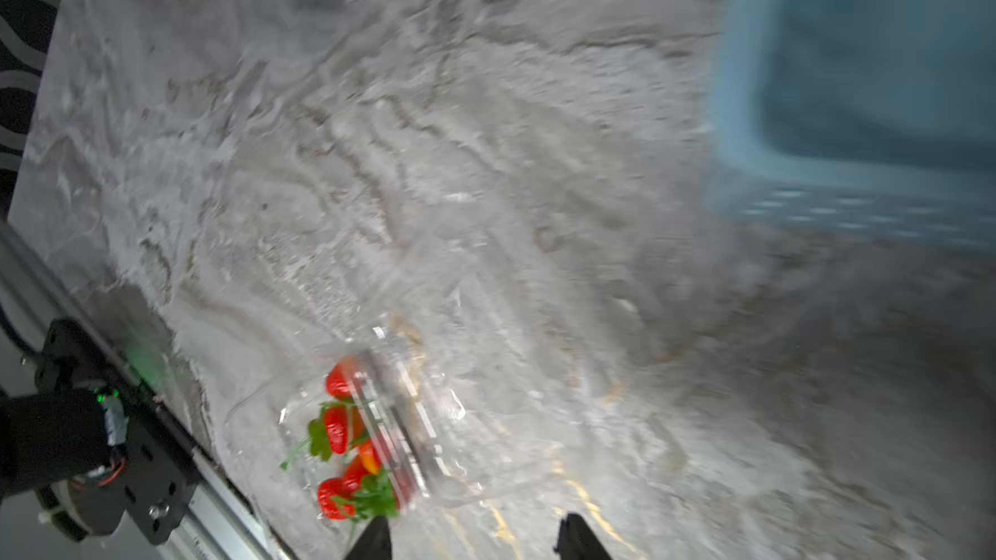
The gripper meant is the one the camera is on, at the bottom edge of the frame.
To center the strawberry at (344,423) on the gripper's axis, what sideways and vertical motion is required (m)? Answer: 0.078 left, then 0.051 down
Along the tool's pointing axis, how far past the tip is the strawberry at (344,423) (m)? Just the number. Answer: 0.103
